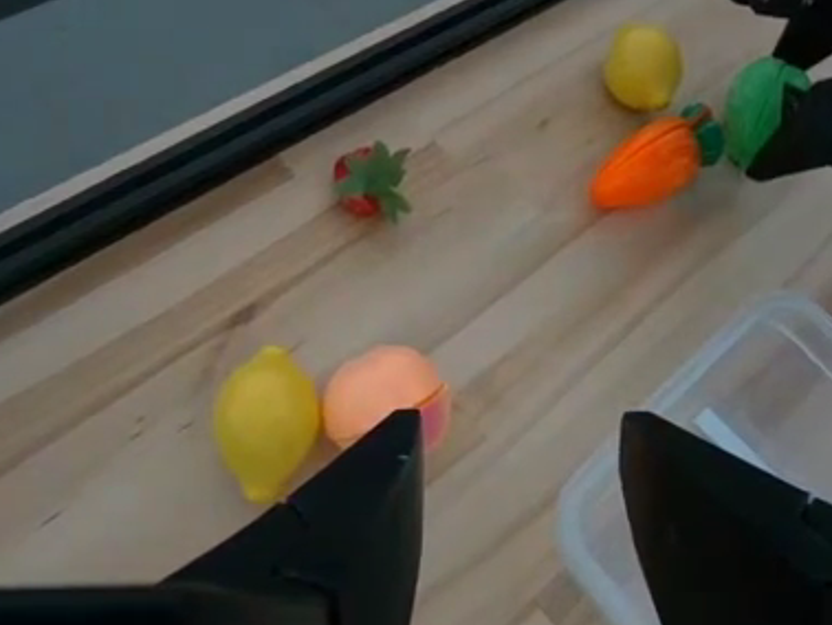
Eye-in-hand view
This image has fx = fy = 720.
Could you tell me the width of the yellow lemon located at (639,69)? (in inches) 1.7 in
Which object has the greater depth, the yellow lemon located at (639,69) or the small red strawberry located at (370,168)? the yellow lemon
